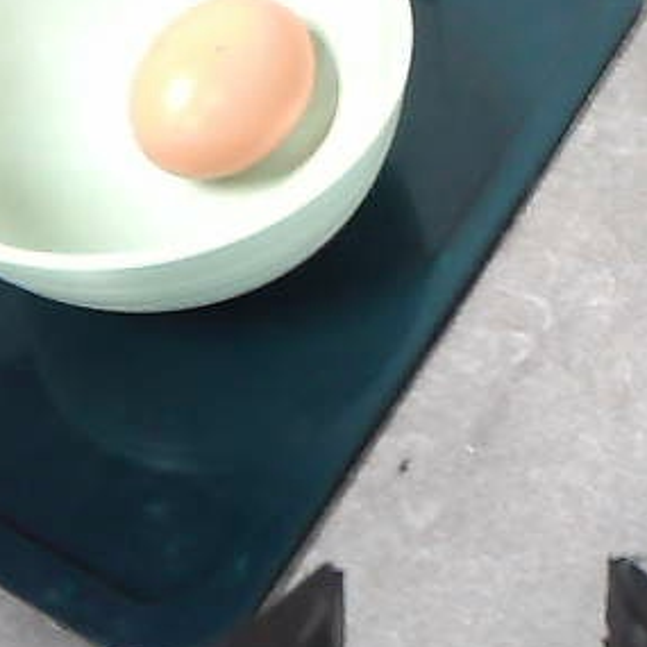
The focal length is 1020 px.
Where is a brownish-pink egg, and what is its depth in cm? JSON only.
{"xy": [223, 85], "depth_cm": 26.6}
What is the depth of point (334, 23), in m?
0.275
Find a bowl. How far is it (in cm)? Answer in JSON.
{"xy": [21, 196], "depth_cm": 27.0}
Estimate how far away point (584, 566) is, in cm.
24.9
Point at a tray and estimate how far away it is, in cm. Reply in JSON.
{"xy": [477, 57], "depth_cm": 32.2}
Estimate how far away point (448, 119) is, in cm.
31.0
